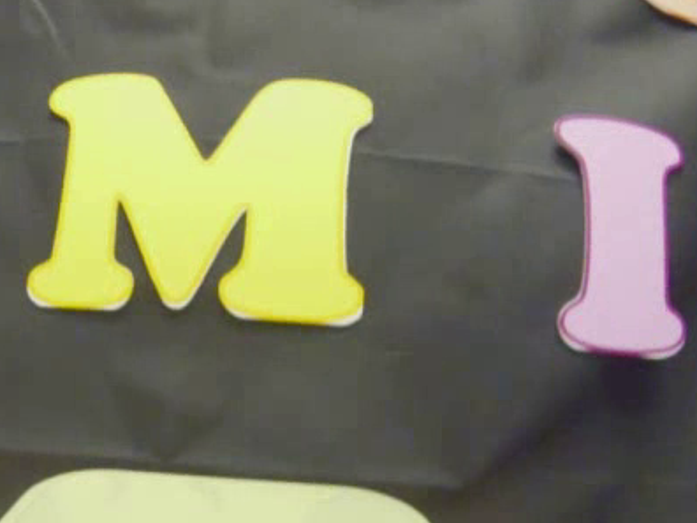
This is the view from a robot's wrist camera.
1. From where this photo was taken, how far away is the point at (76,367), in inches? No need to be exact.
roughly 20 in
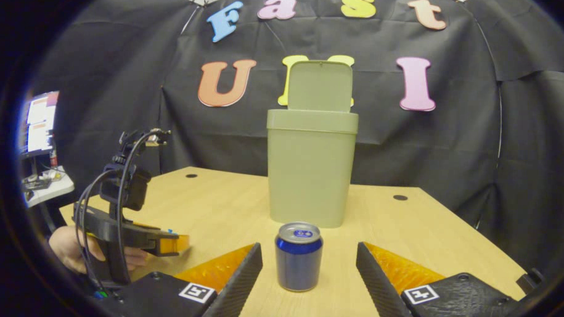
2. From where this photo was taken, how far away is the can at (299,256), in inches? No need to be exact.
roughly 8 in
